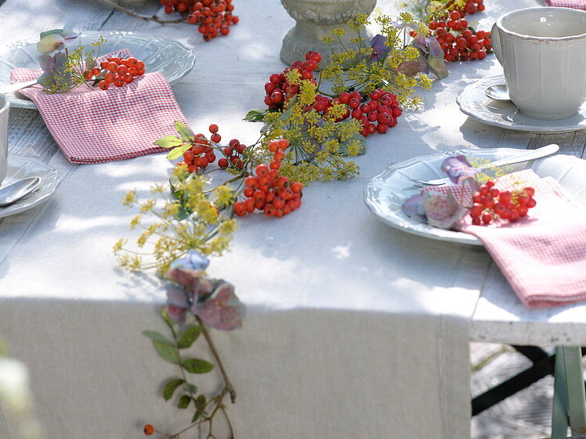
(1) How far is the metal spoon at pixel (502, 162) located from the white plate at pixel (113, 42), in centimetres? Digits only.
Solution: 48.9
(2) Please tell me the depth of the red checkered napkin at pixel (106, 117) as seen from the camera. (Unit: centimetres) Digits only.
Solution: 144.6
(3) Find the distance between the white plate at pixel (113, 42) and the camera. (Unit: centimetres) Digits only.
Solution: 159.4
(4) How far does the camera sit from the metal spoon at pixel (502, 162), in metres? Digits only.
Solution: 1.293
